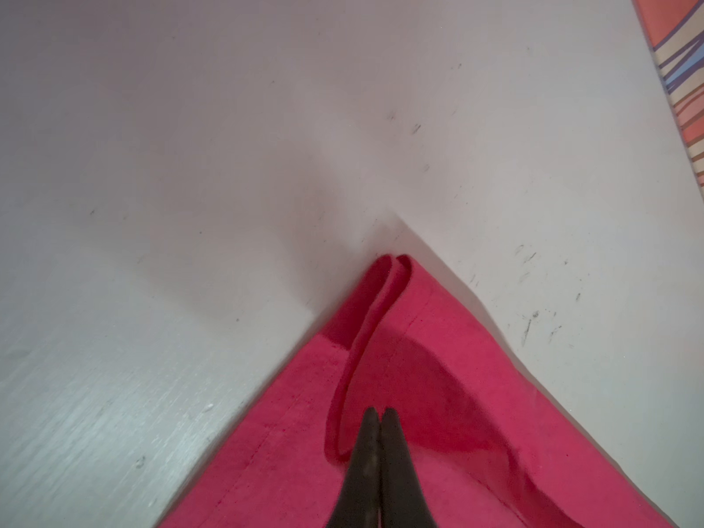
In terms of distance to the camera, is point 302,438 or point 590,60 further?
point 590,60

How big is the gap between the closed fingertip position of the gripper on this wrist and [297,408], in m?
0.053

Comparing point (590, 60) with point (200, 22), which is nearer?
point (200, 22)

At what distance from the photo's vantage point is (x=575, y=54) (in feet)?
0.567

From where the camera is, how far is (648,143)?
0.208m

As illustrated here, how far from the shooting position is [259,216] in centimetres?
12.5

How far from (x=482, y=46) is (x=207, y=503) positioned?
0.786 feet

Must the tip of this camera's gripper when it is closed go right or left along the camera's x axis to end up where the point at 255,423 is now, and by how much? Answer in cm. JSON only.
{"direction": "left", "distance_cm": 4.9}

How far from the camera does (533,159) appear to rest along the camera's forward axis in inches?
6.69

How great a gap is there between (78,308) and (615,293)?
1.040ft

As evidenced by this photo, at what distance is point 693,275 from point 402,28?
345 mm

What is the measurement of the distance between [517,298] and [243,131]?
172 mm

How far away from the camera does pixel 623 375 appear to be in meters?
0.230

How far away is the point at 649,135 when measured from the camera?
207mm

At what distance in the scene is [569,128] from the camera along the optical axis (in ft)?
0.583

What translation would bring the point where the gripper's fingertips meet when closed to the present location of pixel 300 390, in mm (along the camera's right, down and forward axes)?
(-30, 4, 42)

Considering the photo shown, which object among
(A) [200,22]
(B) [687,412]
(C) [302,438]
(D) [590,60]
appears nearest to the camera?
(A) [200,22]

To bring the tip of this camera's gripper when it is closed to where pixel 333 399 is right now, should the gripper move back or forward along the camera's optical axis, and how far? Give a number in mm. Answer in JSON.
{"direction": "forward", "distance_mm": 46}

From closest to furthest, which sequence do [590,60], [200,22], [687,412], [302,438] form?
1. [200,22]
2. [302,438]
3. [590,60]
4. [687,412]

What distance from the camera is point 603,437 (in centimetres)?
23.0

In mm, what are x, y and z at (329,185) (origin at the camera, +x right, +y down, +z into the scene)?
(-9, -32, 132)

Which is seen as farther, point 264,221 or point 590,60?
point 590,60

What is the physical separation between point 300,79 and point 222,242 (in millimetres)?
70

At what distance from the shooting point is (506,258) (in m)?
0.171

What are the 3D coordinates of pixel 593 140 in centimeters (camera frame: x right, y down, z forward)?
(16.5, -7.9, 18.6)

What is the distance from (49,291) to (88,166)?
4.1 centimetres

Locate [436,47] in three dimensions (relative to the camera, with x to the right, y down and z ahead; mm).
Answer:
(42, -100, 141)
